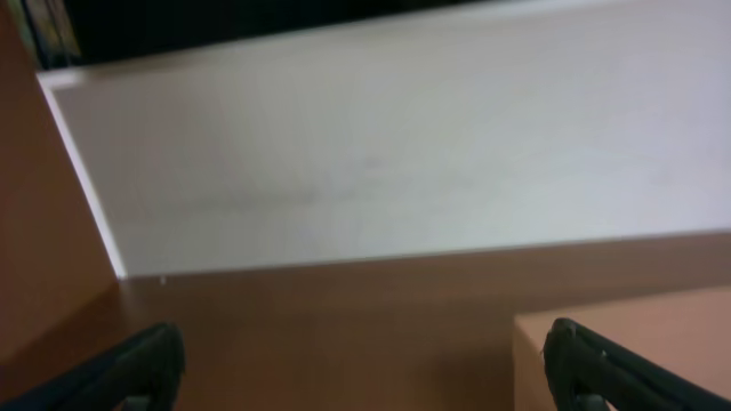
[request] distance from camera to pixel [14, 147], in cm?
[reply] About 54.8 cm
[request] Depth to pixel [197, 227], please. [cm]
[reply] About 68.7 cm
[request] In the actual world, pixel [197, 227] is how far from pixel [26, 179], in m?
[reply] About 0.252 m
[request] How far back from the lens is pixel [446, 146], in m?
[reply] About 0.596 m
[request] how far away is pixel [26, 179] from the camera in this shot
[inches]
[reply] About 22.0 in
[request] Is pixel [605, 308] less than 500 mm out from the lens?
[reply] Yes
